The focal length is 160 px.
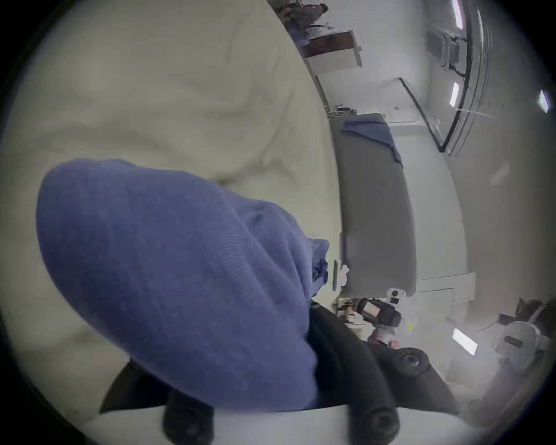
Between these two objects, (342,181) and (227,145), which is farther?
(342,181)

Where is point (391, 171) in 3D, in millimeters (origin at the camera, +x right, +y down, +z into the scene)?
(799, -362, 947)

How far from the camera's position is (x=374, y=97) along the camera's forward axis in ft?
17.408

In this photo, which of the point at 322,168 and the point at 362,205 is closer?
the point at 322,168

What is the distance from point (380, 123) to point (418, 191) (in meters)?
6.394

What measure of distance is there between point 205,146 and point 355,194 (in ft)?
3.538

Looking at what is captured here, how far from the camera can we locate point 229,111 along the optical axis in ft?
0.626

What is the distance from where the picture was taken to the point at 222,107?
179 mm

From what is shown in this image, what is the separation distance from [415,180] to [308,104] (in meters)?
7.366

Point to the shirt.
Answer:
[180,271]

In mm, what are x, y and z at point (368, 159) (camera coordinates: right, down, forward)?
(663, -467, 1045)

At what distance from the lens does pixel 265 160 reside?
27.4 centimetres

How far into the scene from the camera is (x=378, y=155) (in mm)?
1015

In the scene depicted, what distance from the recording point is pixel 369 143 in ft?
3.480

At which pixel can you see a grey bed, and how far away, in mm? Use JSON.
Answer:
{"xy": [376, 210], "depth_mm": 954}

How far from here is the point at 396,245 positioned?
85.6cm

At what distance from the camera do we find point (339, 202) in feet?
3.495

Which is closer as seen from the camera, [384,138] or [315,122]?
[315,122]

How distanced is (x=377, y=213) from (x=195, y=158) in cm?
108.1
